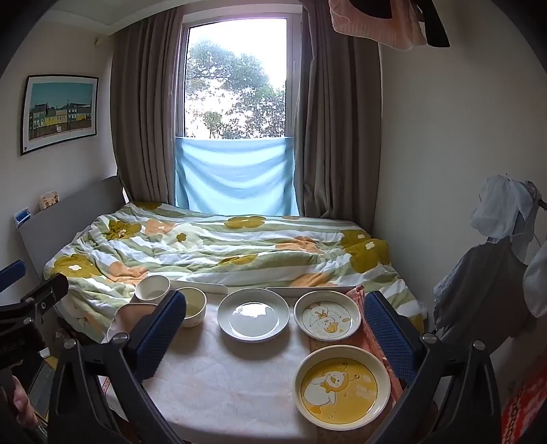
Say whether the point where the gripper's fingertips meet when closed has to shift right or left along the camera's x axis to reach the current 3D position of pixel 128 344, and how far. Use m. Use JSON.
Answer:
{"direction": "left", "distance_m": 0.058}

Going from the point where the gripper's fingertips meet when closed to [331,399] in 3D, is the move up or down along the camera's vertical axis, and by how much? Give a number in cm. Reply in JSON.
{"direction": "down", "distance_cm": 28.1}

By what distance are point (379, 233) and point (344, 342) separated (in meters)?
1.17

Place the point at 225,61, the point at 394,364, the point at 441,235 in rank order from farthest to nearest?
the point at 225,61 > the point at 441,235 > the point at 394,364

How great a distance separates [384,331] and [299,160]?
1.55m

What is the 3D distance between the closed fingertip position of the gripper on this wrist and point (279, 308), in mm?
441

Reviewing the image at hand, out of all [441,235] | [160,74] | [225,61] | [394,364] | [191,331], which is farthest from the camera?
[225,61]

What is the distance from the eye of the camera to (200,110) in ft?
4.74

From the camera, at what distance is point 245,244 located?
1.20 meters

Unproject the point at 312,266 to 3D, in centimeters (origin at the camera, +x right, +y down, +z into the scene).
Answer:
(18.6, 16.2, 99.3)

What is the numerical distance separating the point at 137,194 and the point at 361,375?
192.0 centimetres

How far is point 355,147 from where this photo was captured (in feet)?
4.47

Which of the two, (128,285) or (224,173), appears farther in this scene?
(224,173)

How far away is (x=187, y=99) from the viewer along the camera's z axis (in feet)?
4.57

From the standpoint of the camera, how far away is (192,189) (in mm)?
1696

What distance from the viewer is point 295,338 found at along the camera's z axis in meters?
0.46

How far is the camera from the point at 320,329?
477mm

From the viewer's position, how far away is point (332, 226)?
1.39m

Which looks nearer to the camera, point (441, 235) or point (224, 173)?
point (441, 235)

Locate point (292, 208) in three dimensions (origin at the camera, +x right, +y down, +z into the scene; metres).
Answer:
(0.159, -0.205, 1.793)

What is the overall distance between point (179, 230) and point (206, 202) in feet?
1.79

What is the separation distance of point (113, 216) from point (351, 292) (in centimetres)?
156.8

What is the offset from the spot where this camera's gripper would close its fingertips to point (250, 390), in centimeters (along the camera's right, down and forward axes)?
(-4.8, 27.7, 19.8)

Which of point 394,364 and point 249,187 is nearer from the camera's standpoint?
point 394,364

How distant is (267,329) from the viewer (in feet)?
1.57

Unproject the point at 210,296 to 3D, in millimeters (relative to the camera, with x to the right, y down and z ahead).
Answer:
(-186, 187, 572)

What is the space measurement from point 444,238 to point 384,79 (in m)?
1.19
